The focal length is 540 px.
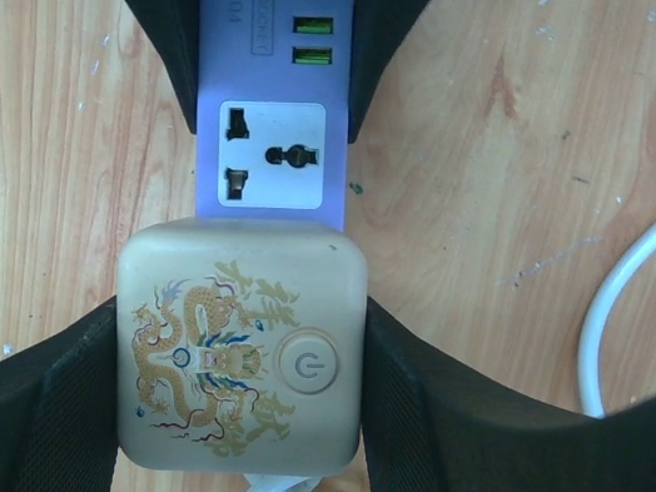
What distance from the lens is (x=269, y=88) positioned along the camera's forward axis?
16.9 centimetres

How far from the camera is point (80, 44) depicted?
0.202 m

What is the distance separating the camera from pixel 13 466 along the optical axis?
7.3cm

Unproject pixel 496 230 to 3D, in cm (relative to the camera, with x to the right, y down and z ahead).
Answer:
(6.7, -0.6, 22.5)

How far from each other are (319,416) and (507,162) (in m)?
0.142

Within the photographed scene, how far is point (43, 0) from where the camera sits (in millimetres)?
198

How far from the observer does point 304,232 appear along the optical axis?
12.3 centimetres

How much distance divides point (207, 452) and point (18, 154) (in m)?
0.157

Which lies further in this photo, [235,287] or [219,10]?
[219,10]

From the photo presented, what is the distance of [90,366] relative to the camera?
0.345 ft

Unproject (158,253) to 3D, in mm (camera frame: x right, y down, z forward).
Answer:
(-37, 2, 115)

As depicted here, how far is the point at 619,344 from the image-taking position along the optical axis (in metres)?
0.236

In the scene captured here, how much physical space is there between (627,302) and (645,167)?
5.4cm

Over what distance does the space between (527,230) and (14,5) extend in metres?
0.223

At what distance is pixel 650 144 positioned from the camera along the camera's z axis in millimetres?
222

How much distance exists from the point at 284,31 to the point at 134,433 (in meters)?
0.124

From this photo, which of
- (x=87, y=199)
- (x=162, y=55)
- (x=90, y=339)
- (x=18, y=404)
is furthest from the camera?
(x=87, y=199)

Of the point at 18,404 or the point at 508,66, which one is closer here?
the point at 18,404

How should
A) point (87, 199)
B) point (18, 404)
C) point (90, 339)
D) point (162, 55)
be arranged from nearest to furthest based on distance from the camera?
point (18, 404)
point (90, 339)
point (162, 55)
point (87, 199)

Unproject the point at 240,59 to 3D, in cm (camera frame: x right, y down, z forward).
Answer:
(-2.8, -5.9, 16.7)

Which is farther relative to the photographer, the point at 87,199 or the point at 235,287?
the point at 87,199

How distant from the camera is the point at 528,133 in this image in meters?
0.219

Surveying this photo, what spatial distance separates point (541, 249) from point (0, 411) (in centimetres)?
20.5
